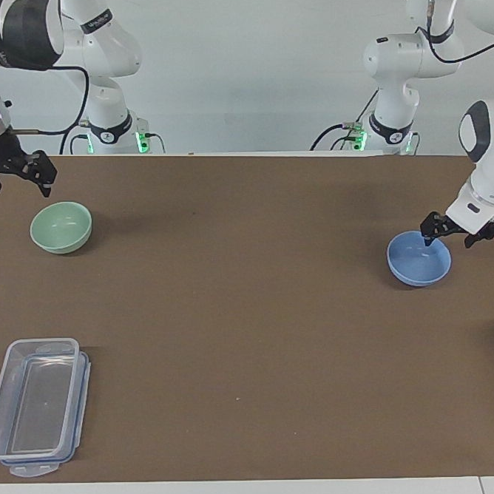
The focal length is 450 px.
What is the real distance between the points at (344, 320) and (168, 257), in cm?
42.2
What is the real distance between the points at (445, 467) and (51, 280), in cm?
87.1
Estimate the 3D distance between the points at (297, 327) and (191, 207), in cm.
40.9
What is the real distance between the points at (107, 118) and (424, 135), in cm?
143.0
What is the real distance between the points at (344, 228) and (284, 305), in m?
0.261
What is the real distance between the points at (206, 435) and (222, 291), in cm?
29.9
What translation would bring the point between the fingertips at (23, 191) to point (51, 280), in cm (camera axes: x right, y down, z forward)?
-2.5, 17.9, 17.3
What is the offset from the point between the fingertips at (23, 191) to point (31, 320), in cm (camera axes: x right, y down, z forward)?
-4.0, 25.8, 11.4
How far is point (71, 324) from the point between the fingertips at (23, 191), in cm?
29.1
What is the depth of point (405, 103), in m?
1.219
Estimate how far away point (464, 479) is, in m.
0.789
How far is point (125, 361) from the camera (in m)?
0.903
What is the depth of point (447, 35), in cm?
107.4
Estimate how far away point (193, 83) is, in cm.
176.9
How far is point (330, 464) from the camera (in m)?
0.800
